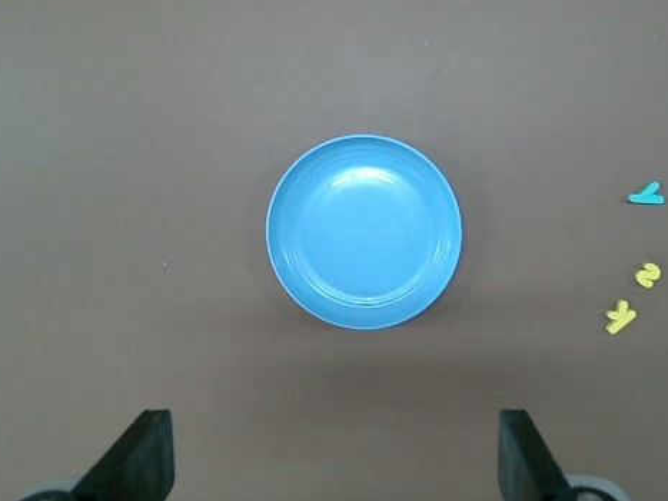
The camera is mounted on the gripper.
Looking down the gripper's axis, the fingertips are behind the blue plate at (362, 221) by 41.4 cm.
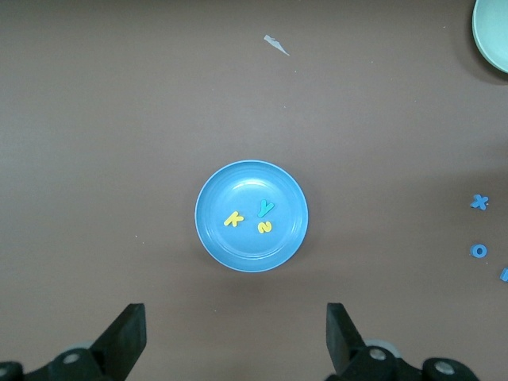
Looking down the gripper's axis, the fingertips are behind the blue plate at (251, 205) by 39.0 cm.
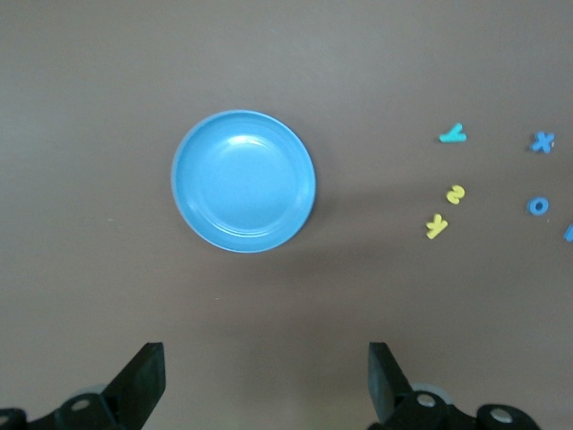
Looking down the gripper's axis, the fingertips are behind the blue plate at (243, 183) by 33.8 cm.
